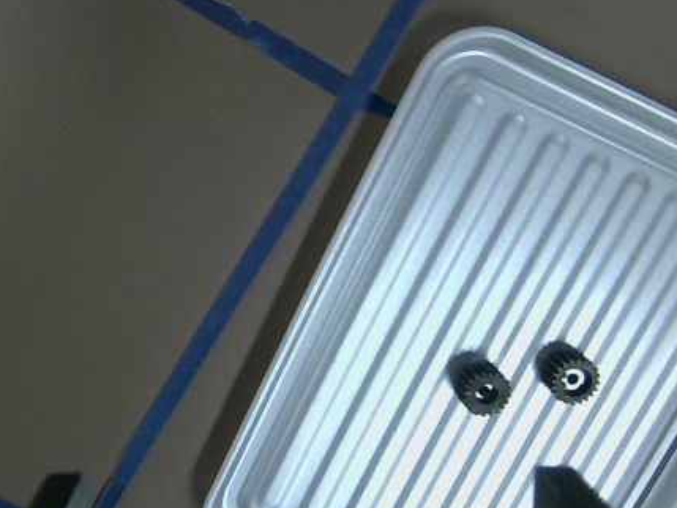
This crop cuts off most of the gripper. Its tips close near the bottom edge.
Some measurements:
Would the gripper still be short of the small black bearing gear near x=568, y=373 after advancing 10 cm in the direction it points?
Yes
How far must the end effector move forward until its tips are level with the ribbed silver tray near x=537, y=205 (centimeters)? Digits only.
14.8
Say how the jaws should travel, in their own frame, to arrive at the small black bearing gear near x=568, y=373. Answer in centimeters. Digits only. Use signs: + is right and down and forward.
(12.6, 2.6, 15.8)
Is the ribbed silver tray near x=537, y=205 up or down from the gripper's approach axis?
up
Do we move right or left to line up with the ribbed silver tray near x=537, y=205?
right
